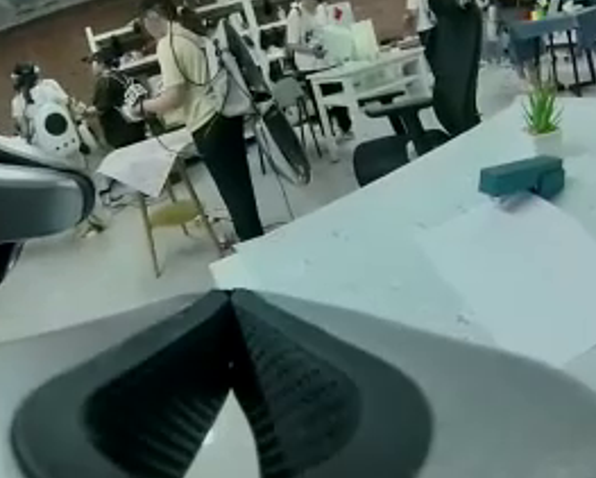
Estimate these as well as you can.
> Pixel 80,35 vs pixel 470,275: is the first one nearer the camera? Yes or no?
no
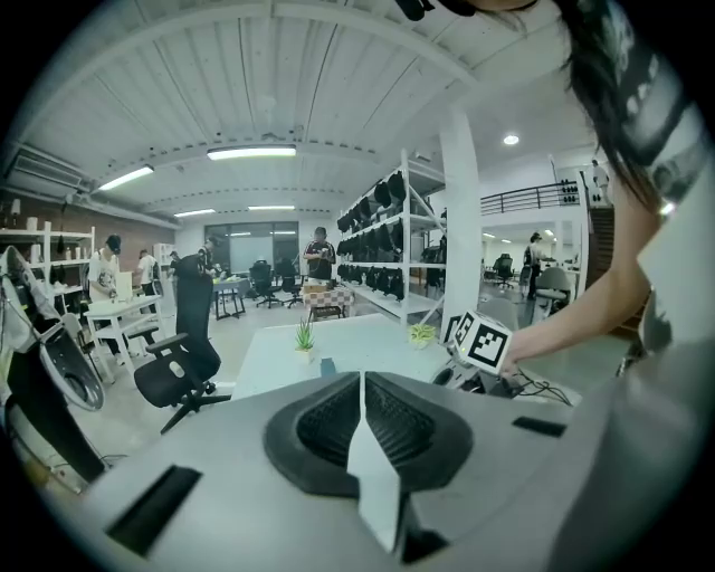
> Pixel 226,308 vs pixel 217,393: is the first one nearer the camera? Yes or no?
no
